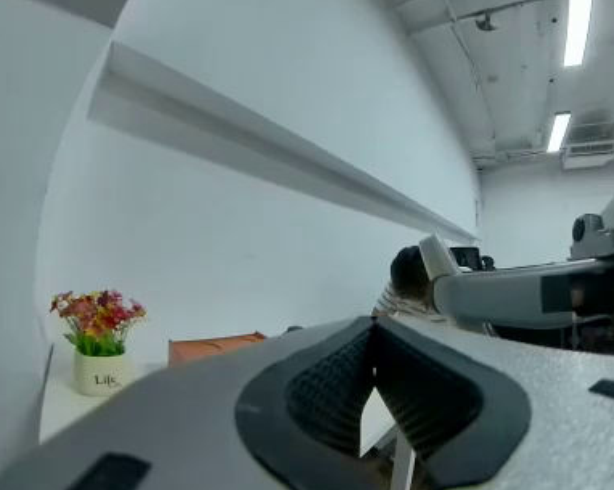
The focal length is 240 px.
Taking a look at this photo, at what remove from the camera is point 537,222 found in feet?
10.934

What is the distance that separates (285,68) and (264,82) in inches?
5.09

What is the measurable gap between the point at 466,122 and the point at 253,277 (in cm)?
365.6

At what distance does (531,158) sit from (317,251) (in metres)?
5.121

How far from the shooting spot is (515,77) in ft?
5.731

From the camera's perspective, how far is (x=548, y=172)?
314.6 cm

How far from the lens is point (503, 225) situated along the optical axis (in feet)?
12.402

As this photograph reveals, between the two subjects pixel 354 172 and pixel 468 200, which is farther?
pixel 468 200

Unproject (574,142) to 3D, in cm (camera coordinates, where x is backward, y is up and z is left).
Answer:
(-223.6, 155.5, -437.6)

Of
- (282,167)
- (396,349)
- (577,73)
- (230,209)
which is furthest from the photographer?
(577,73)

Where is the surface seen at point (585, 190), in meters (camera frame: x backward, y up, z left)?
(-2.639, 0.801, -5.219)

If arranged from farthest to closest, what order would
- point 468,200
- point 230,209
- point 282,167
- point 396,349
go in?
point 468,200 > point 282,167 > point 230,209 > point 396,349

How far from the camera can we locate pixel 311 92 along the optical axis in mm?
853

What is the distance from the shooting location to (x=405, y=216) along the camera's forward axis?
6.033 ft

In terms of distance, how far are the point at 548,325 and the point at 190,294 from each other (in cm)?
84.5

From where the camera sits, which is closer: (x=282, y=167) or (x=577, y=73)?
(x=282, y=167)

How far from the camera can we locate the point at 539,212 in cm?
331.0

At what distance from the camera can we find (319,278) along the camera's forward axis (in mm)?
1164

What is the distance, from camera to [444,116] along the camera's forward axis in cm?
231.4

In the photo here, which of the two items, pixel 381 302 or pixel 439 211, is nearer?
pixel 381 302

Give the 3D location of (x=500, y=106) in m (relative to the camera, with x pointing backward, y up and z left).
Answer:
(-2.304, 1.879, -2.634)

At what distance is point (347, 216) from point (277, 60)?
0.836 m

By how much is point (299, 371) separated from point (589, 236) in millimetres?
202
